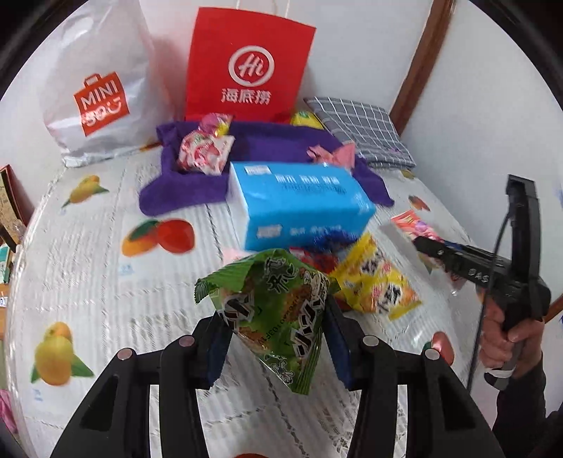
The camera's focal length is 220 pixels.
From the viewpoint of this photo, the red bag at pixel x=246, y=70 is 0.30 metres away.
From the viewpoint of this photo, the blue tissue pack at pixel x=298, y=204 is 0.20 metres away.
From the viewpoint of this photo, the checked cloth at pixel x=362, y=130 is 0.50 metres away.
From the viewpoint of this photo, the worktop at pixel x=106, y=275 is 0.16 metres away.
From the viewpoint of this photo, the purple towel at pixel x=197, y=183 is 0.23 metres away.
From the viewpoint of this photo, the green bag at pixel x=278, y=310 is 0.09 metres away.
